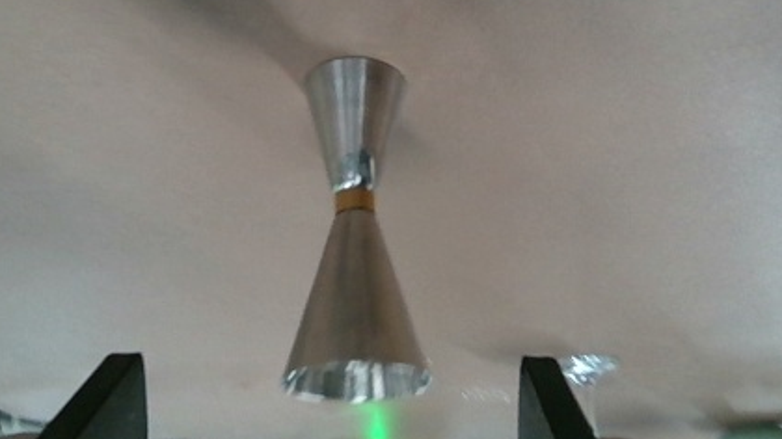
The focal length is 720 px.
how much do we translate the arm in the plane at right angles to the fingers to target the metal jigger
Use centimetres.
right: 0.3 centimetres and up: 1.9 centimetres
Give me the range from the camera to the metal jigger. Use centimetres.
24.4 centimetres
